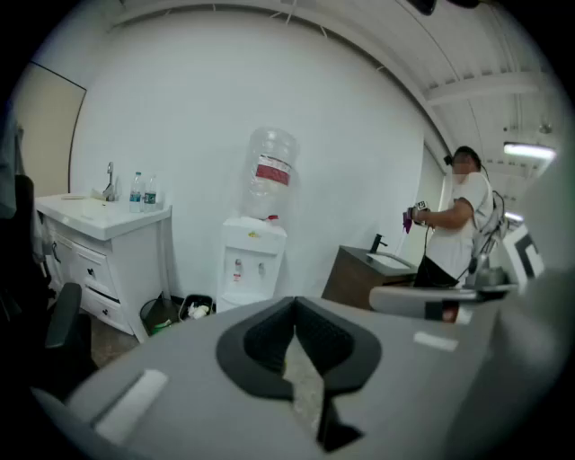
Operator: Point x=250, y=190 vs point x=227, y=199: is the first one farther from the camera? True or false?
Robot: false
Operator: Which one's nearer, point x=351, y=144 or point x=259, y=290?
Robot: point x=259, y=290
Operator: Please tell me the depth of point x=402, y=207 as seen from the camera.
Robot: 116.2 centimeters
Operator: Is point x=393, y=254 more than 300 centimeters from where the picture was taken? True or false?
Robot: false
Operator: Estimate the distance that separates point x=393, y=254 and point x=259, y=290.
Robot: 150.3 centimeters
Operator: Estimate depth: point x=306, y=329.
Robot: 8.5 centimeters
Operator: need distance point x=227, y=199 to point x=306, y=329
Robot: 79.0 centimeters
